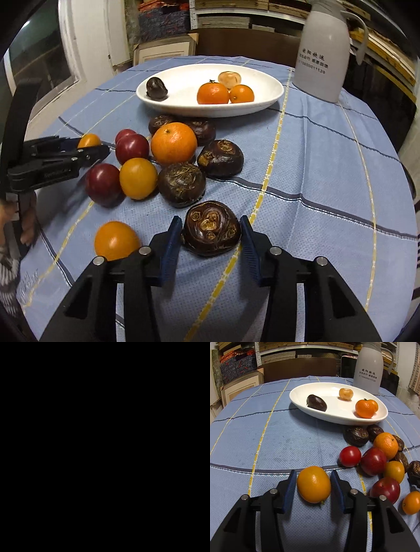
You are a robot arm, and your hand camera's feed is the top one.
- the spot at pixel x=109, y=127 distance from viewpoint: 229 mm
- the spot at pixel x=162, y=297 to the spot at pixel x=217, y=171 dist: 117 mm
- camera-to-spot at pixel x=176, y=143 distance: 141 mm
